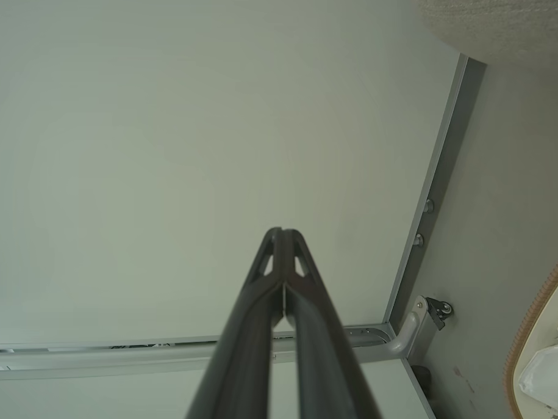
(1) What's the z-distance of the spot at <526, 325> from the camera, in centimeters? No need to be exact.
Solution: 37 cm
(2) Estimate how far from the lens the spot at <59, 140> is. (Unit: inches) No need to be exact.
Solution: 22 in
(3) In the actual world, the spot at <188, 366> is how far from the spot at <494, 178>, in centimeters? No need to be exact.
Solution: 84 cm
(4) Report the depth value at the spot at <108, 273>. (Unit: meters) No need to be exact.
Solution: 0.74 m
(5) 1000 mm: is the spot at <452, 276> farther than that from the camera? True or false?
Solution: false
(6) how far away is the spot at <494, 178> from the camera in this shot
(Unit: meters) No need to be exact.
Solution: 0.59 m
